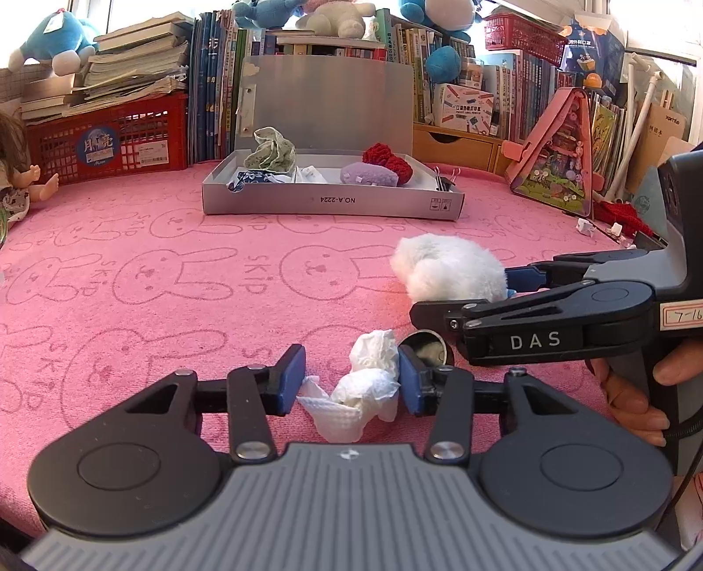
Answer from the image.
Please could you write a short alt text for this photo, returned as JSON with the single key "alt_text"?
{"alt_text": "Two grippers working over a pink surface, with an open box, books and stuffed toys behind"}
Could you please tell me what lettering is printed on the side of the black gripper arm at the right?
The letters "DAS"
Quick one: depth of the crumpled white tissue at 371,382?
About 12.5cm from the camera.
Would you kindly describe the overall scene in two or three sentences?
A gripper in the foreground holds a crumpled white tissue above a pink surface, while a second, hand-held gripper reaches in from the right near a fluffy white object. Behind them is an open, shallow box with several soft items inside. Shelves of books, stuffed toys and red baskets fill the background.
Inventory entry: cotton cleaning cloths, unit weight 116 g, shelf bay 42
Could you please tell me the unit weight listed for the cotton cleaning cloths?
116 g
